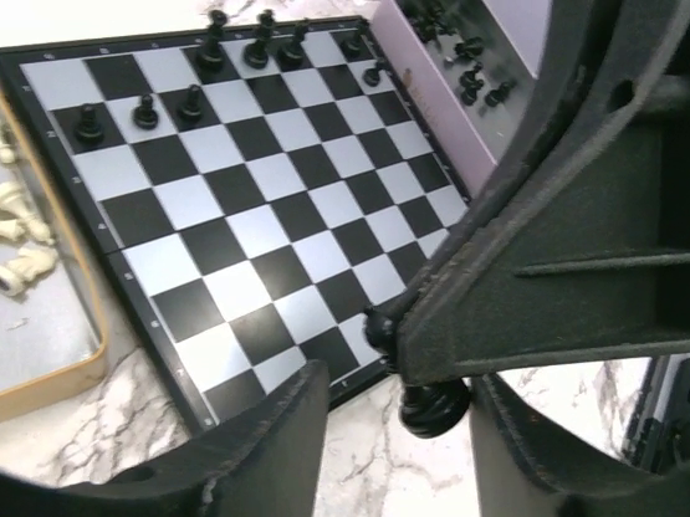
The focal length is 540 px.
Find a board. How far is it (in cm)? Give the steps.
Pixel: (265, 214)
Opposite edges: (174, 33), (369, 385)
Span in pixels = sqrt((369 - 174)^2 + (385 - 33)^2) = 402 px
Physical span ≈ 28.0 cm
Depth = focal length * physical span / span in pixels = 540 * 28.0 / 402 = 37.6 cm
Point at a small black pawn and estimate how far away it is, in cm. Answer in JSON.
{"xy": [144, 114], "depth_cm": 33.4}
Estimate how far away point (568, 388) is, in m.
0.464
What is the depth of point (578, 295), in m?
0.137
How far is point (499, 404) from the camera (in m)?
0.108
